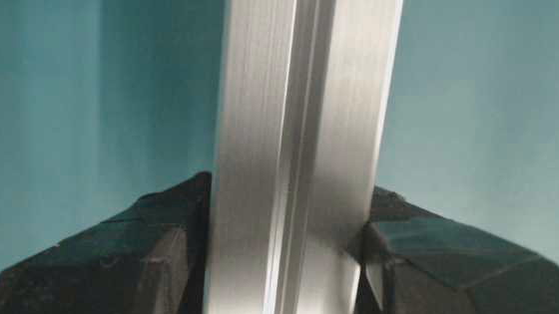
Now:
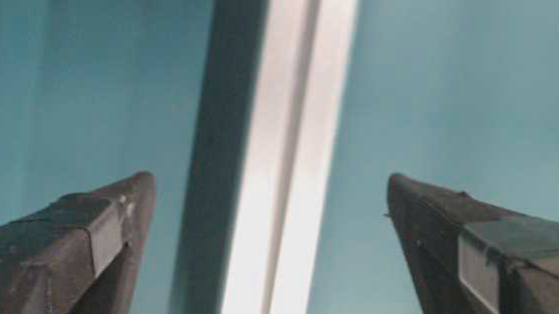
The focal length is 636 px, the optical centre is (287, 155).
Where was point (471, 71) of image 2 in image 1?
out of view
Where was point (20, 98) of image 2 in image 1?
out of view
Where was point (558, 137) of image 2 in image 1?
out of view
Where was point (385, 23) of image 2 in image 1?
out of view
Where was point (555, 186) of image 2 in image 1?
out of view
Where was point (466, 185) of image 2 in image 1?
out of view
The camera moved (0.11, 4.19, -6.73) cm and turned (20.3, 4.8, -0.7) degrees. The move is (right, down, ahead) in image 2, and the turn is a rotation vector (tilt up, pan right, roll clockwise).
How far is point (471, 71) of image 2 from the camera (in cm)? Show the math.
Match in image 1: out of view, so can't triangulate
Estimated depth ≈ 31.4 cm
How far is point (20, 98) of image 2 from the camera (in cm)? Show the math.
Match in image 1: out of view, so can't triangulate
Estimated depth ≈ 29.0 cm
